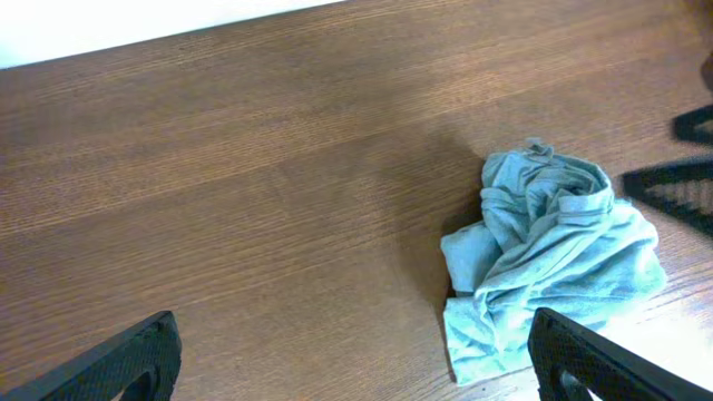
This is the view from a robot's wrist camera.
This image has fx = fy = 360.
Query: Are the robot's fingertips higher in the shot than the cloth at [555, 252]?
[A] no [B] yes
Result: [A] no
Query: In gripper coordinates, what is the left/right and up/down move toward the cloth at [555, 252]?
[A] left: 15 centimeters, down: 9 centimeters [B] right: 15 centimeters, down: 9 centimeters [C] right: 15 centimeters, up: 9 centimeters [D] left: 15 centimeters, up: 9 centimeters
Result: [B] right: 15 centimeters, down: 9 centimeters
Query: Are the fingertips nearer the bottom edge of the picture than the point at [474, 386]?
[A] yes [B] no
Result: [B] no
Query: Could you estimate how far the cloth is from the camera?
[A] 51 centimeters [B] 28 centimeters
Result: [B] 28 centimeters
